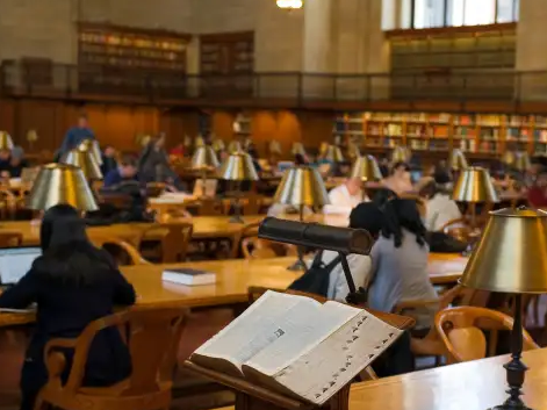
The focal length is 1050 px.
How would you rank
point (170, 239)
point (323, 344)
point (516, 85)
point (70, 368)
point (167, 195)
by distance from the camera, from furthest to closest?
point (516, 85), point (167, 195), point (170, 239), point (70, 368), point (323, 344)

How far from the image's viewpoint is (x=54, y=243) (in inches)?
170

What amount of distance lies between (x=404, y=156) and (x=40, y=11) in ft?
31.0

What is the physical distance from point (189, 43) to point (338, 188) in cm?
1599

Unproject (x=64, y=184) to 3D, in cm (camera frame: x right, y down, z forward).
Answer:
(-102, -10, 516)

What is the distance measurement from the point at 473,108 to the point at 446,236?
12.4m

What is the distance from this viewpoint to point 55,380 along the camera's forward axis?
428 centimetres

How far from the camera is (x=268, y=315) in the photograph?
2.20 metres

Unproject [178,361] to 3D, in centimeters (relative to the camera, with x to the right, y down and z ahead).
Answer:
(-57, 94, 630)

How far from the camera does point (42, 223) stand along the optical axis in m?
4.47

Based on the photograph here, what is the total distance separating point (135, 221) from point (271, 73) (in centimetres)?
1462

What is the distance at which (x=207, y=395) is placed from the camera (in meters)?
5.55

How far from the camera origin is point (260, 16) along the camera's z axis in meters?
23.0

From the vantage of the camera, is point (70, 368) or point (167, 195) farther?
point (167, 195)

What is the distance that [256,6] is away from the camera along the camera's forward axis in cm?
2308

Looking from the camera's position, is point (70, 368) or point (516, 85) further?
point (516, 85)

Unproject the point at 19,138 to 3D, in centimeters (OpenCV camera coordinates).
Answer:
(-504, -131, 2098)

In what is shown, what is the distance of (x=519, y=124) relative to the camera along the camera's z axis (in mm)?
18572

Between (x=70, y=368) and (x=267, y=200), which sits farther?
(x=267, y=200)

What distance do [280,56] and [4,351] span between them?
16.5 meters

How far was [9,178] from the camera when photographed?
1264 cm

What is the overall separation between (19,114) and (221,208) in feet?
40.3

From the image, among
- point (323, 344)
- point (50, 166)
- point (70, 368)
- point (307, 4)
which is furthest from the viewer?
point (307, 4)
